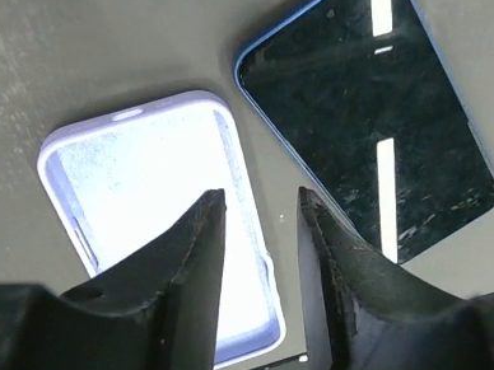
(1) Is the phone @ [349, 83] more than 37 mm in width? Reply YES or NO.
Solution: YES.
